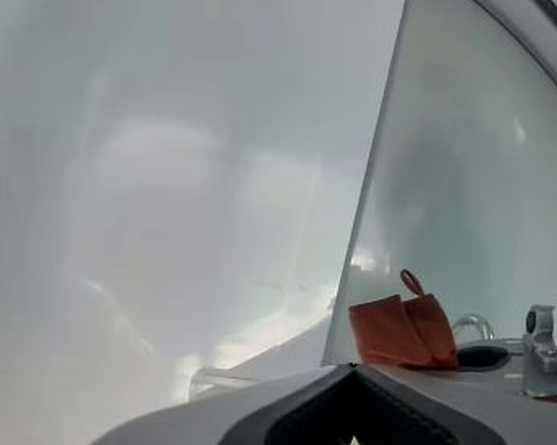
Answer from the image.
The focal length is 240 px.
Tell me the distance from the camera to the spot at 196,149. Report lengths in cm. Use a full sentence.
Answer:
From the viewpoint of this photo, the spot at 196,149 is 46.0 centimetres away.
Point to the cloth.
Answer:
400,329
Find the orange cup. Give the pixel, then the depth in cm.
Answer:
This image doesn't seem to have an orange cup in it.
